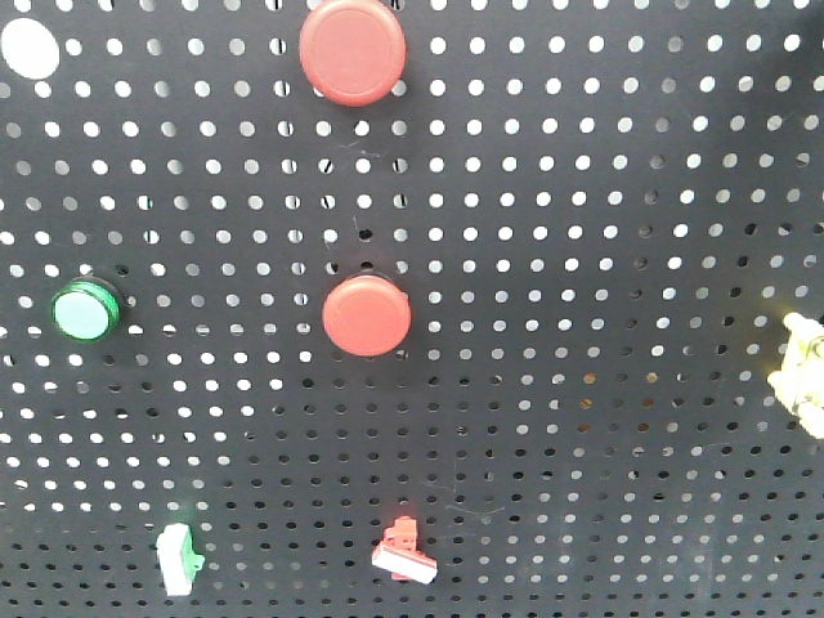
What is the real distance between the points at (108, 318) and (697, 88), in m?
0.274
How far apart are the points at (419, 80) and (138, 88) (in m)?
0.114
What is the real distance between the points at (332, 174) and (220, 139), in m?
0.048
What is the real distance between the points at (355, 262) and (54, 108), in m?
0.138
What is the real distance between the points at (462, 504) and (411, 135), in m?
0.206
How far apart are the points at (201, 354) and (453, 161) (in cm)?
15.2
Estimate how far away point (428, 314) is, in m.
0.303
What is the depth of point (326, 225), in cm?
28.2
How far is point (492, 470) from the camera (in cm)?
34.6
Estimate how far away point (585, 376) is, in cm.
32.1
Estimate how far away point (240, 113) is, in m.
0.261
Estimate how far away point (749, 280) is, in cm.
30.0
